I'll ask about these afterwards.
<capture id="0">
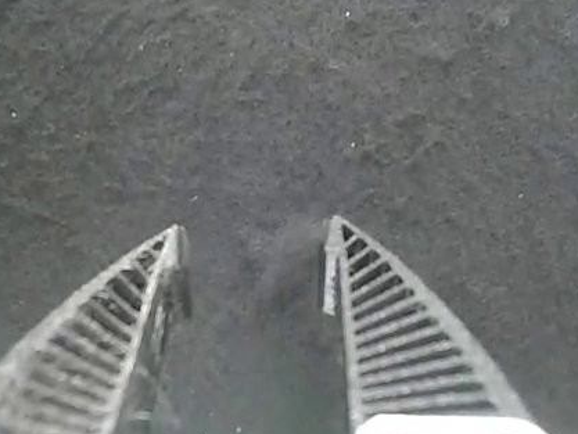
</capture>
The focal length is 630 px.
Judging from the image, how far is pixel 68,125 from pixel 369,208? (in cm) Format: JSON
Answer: {"result_cm": 9.5}
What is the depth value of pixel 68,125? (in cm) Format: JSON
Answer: {"result_cm": 18.3}
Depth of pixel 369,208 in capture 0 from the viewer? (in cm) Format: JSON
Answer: {"result_cm": 19.9}
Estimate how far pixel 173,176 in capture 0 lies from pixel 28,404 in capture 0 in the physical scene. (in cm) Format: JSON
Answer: {"result_cm": 10.5}
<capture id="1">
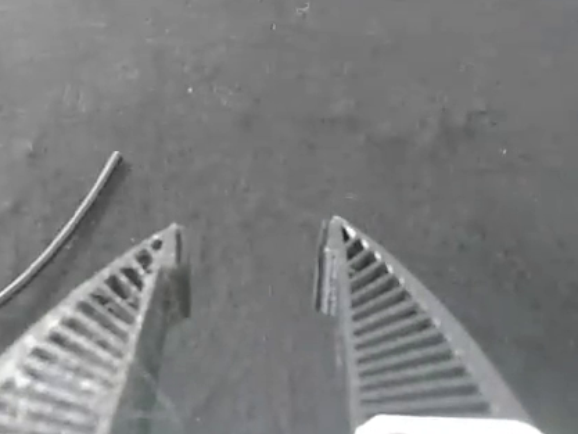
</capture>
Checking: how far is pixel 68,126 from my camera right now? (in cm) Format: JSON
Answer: {"result_cm": 25.4}
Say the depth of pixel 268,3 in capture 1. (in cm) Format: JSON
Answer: {"result_cm": 27.2}
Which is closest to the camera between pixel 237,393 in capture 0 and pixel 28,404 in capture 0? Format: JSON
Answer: {"result": "pixel 28,404 in capture 0"}
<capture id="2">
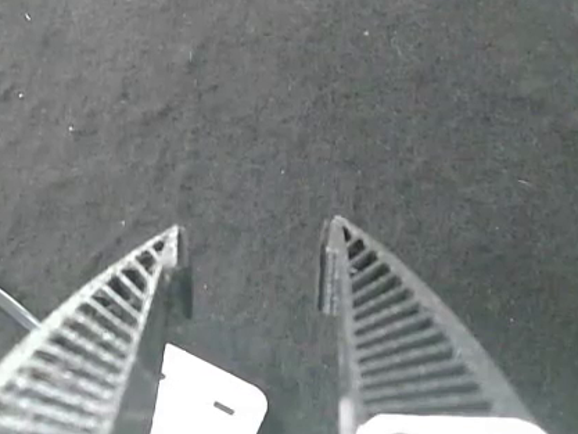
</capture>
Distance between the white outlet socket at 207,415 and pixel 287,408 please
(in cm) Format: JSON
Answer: {"result_cm": 2.5}
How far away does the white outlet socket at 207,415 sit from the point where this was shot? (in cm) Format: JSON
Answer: {"result_cm": 18.2}
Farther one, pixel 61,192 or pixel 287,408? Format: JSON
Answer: {"result": "pixel 61,192"}
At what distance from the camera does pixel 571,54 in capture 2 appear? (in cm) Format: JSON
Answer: {"result_cm": 23.6}
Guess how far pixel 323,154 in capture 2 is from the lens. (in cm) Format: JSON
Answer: {"result_cm": 22.5}
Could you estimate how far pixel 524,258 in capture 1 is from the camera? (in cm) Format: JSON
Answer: {"result_cm": 21.2}
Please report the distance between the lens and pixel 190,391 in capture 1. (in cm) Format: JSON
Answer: {"result_cm": 20.4}
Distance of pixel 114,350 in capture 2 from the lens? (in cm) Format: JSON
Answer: {"result_cm": 9.8}
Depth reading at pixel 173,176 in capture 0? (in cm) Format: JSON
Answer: {"result_cm": 18.7}
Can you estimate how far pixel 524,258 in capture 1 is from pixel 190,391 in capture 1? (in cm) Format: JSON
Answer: {"result_cm": 11.6}
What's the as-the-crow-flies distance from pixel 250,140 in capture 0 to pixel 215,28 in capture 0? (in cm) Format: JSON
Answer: {"result_cm": 3.9}
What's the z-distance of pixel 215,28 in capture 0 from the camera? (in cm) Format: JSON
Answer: {"result_cm": 19.8}
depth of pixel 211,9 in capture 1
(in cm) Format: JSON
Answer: {"result_cm": 27.3}
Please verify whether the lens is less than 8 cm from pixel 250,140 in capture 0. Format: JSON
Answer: {"result": false}
